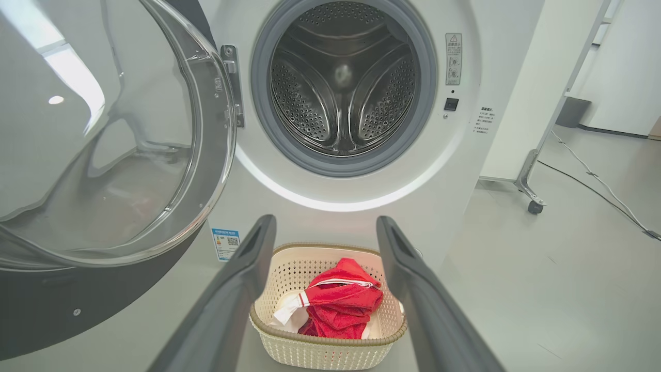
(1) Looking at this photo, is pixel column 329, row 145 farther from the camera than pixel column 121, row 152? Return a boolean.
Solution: True
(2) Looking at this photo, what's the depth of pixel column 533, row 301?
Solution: About 67.5 centimetres.
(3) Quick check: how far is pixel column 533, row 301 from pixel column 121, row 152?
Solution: About 94.0 centimetres.
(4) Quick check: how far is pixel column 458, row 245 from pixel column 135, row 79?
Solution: About 89.7 centimetres.
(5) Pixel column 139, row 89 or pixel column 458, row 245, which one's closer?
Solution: Pixel column 139, row 89.
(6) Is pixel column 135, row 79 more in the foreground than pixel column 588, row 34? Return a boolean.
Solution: True
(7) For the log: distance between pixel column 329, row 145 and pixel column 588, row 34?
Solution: About 104.8 centimetres.
